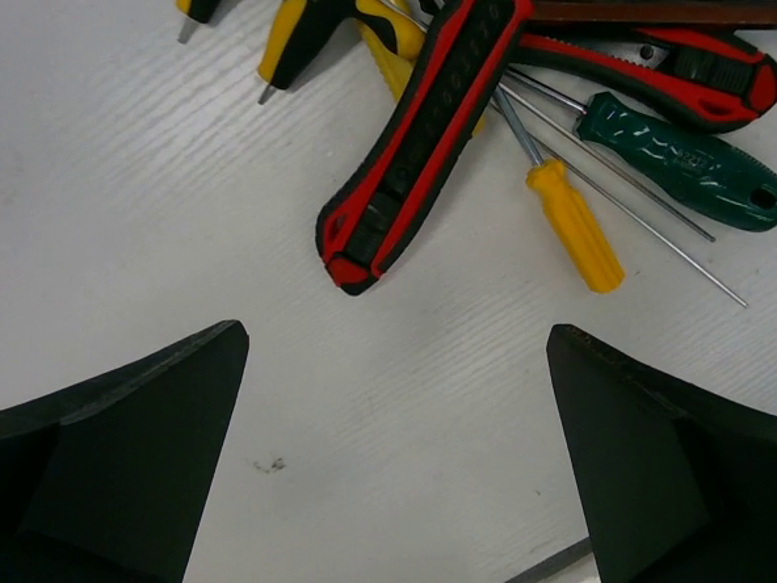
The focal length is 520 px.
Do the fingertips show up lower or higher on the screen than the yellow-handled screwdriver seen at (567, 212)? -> lower
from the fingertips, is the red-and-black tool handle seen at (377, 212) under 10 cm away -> yes
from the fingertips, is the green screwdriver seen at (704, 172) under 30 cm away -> yes
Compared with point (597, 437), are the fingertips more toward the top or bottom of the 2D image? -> top
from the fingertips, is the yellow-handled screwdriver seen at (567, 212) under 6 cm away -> no
